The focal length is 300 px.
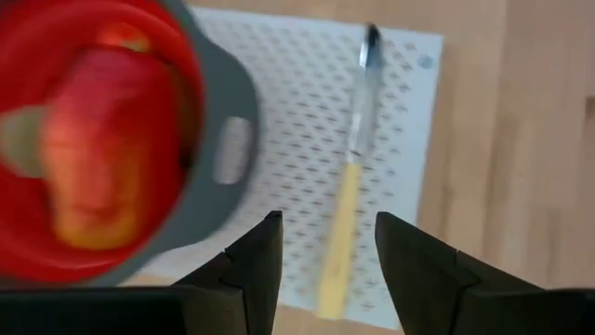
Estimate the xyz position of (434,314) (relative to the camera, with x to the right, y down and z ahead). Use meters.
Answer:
(0.030, 0.033, 0.068)

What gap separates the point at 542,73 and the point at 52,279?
1.559ft

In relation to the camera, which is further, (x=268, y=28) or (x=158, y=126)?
(x=268, y=28)

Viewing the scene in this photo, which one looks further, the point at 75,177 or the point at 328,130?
the point at 328,130

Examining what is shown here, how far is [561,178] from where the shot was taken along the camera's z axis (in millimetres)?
325

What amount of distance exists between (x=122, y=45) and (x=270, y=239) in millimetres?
183

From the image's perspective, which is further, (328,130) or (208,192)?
(328,130)

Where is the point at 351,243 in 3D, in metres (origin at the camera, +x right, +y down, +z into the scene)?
(0.036, 0.051, 0.209)

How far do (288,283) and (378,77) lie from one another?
16.1 cm

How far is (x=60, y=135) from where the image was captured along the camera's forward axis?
0.443ft

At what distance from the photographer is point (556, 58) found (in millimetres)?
338

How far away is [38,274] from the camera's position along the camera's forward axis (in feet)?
0.535

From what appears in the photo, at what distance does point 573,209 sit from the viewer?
0.321 m

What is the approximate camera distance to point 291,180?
219 millimetres

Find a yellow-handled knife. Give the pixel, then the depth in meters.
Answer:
(349,207), 0.212 meters

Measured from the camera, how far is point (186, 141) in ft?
0.568

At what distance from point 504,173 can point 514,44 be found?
0.151 m

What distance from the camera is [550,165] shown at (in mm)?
327
